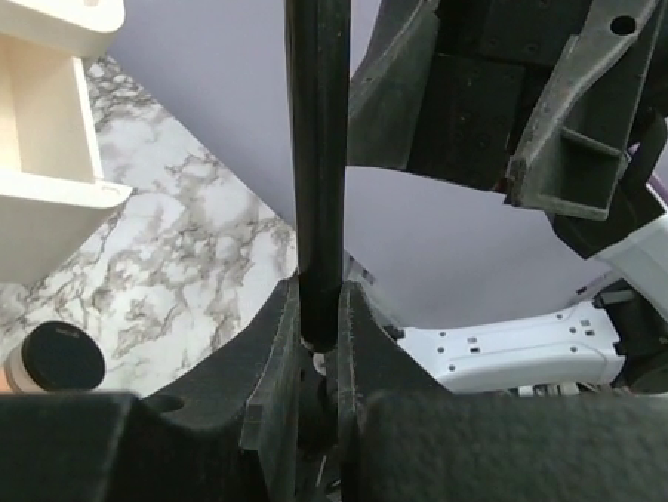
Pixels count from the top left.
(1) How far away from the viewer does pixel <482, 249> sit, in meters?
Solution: The depth is 0.80 meters.
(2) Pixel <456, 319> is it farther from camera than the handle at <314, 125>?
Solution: Yes.
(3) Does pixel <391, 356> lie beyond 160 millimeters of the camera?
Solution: No.
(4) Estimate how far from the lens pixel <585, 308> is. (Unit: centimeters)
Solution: Depth: 53 centimeters.
